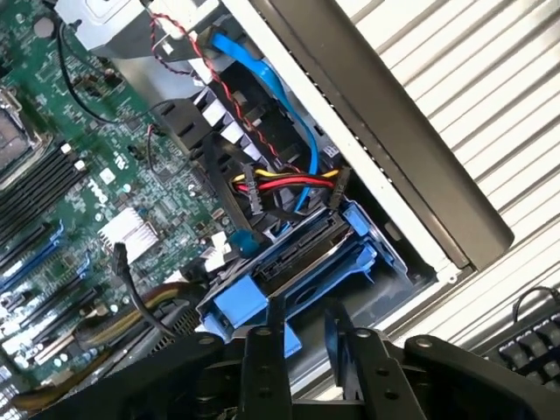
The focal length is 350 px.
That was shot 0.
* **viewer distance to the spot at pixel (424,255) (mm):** 185
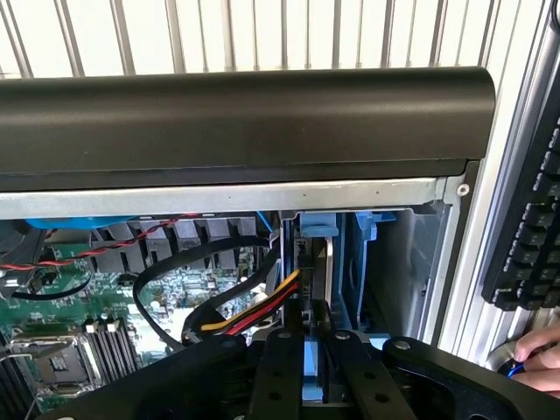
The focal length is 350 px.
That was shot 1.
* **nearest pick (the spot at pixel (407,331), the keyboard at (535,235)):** spot at pixel (407,331)
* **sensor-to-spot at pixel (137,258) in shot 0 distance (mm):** 351
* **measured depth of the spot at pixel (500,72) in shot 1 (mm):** 277
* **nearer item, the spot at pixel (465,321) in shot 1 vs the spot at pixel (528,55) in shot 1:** spot at pixel (528,55) in shot 1
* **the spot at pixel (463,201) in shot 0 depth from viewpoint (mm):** 181
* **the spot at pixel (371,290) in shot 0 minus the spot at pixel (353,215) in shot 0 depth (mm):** 44
